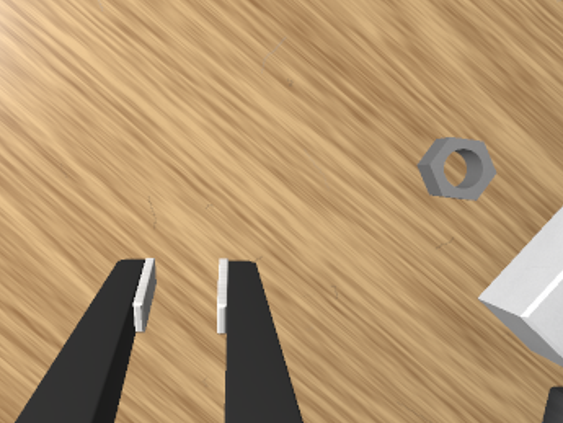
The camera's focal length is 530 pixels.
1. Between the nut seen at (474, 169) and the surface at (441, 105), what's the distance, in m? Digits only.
0.024
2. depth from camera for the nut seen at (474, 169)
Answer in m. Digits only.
0.185
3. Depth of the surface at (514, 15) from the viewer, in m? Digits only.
0.189
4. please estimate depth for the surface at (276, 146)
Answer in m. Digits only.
0.179
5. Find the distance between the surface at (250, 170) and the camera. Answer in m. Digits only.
0.178
